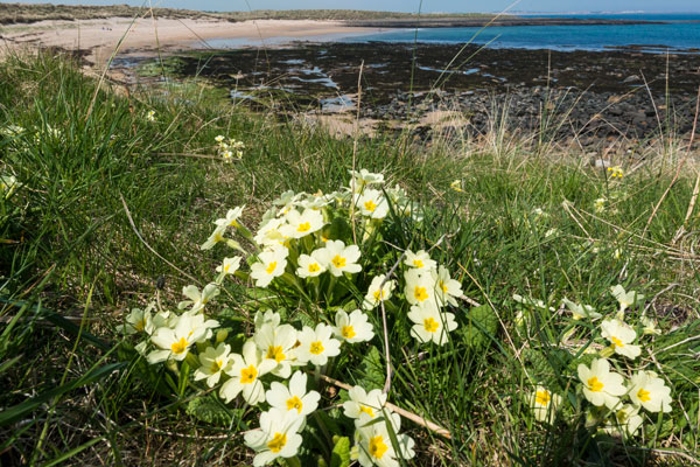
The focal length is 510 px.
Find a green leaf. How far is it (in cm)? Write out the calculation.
Position in the image: (209, 411)
Edges: (189, 403), (231, 419)
Size in the image = sqrt((231 - 189)**2 + (419 - 403)**2) = 45 px
Real size ~ 2.1 cm
Depth = focal length * real size / size in the image = 510 * 2.1 / 45 = 23.8 cm
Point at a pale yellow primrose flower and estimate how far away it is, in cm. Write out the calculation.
Position in the image: (246, 375)
Edges: (226, 403), (254, 343)
Size in the image = sqrt((254 - 226)**2 + (403 - 343)**2) = 66 px
Real size ~ 3.0 cm
Depth = focal length * real size / size in the image = 510 * 3.0 / 66 = 23.2 cm
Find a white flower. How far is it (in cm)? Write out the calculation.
Position in the image: (176, 339)
Edges: (147, 359), (215, 321)
Size in the image = sqrt((215 - 147)**2 + (359 - 321)**2) = 78 px
Real size ~ 3.6 cm
Depth = focal length * real size / size in the image = 510 * 3.6 / 78 = 23.5 cm
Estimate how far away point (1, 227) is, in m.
0.318
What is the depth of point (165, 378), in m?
0.251
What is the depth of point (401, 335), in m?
0.275
